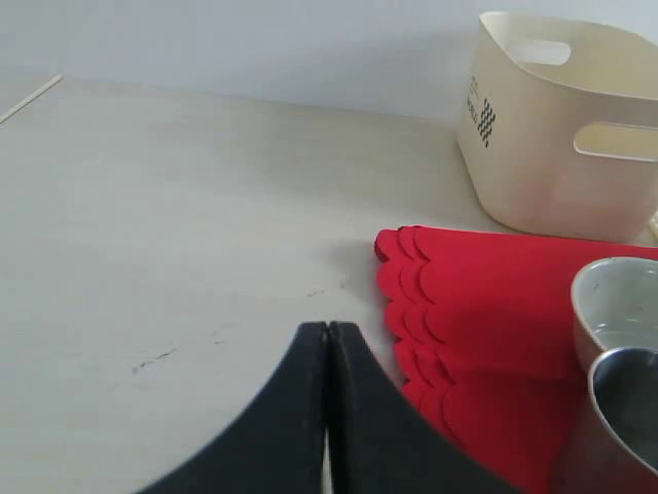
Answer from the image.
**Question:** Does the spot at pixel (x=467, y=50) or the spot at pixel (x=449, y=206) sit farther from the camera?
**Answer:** The spot at pixel (x=467, y=50)

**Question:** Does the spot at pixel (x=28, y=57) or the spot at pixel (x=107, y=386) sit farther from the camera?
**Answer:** The spot at pixel (x=28, y=57)

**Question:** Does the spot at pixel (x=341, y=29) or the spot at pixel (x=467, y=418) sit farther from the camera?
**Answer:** The spot at pixel (x=341, y=29)

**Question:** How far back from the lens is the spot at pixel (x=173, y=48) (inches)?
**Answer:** 25.1 inches

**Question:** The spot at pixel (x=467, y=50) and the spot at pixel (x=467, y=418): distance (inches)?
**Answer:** 18.3 inches

